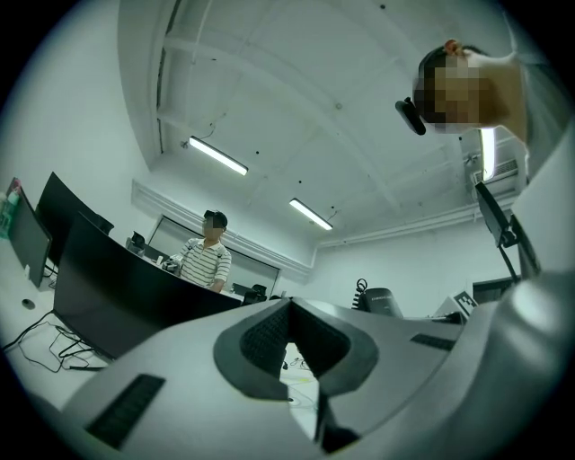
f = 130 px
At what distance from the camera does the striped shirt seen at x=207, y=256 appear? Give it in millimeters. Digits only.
1073
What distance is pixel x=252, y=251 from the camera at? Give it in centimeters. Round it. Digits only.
340
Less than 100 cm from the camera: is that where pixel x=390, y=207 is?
no
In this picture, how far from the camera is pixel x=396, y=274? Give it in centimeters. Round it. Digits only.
225
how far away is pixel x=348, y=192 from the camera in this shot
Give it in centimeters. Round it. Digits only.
273
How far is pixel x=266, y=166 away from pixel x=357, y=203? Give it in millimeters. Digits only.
2175
